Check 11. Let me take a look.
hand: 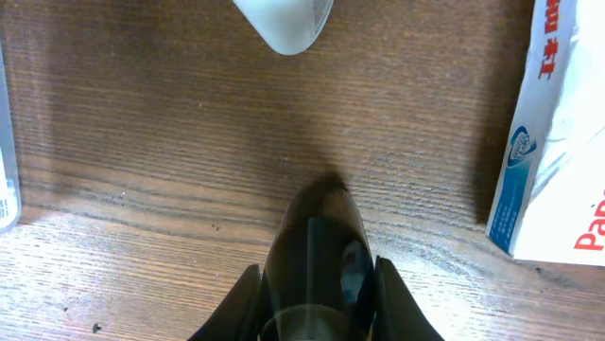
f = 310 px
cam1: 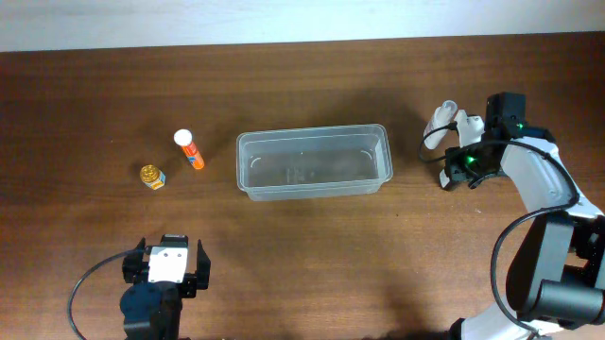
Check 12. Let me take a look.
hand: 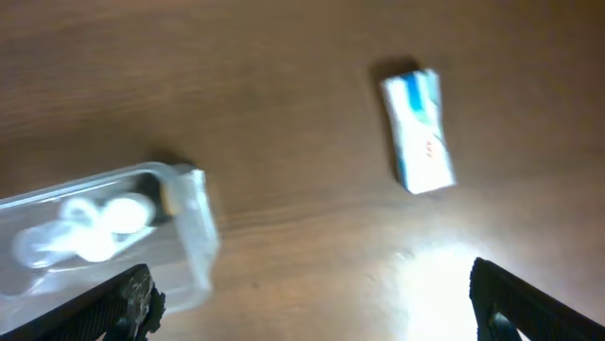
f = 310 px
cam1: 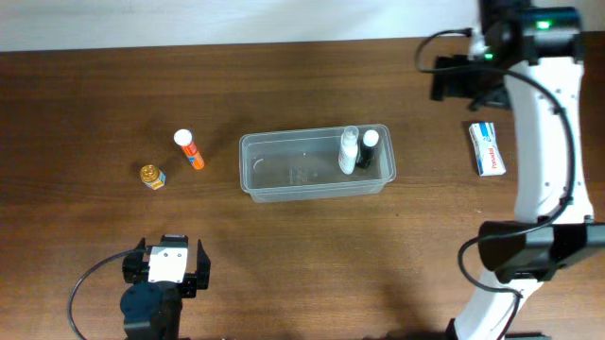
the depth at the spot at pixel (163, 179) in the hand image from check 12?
25.6 centimeters
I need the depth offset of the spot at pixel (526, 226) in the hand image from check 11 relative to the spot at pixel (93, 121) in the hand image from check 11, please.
-3.5 centimeters
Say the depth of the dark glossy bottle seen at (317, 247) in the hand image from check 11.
8.5 centimeters
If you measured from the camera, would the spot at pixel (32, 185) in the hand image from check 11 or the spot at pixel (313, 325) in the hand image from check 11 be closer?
The spot at pixel (313, 325) in the hand image from check 11
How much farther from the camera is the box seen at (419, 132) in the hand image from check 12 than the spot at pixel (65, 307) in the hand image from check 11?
14.4 centimeters
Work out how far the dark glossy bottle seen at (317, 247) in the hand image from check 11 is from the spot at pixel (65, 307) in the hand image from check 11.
17.2 centimeters
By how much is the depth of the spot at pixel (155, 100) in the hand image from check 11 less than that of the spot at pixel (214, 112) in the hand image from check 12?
19.8 centimeters
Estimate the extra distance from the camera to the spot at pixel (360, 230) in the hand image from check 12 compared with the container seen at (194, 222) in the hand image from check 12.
5.9 centimeters
